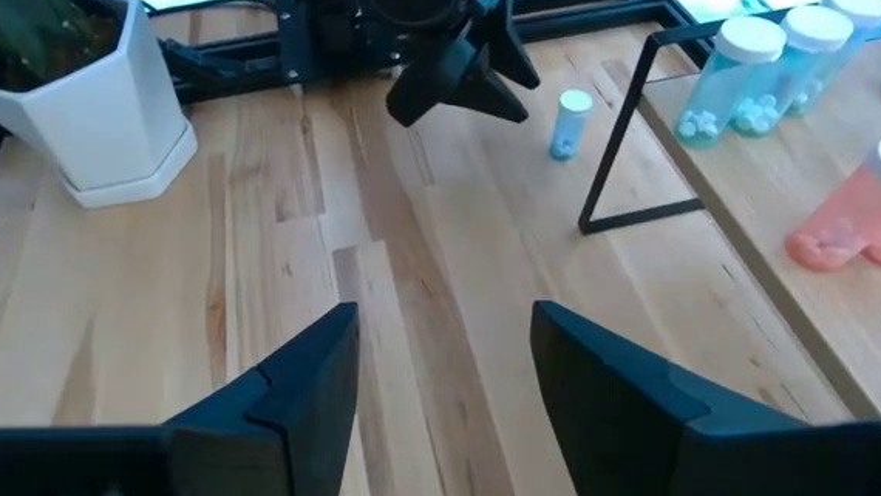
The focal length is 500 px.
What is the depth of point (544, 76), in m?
0.524
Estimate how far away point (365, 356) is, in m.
0.361
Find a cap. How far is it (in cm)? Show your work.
Position in the image: (751, 39)
Edges: (716, 40), (785, 40)
Size in pixels = 785 - 716 = 69 px
Actual size ≈ 2.9 cm
Distance from the camera = focal length * actual size / size in pixels = 500 * 2.9 / 69 = 21.0 cm
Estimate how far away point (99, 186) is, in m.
0.432
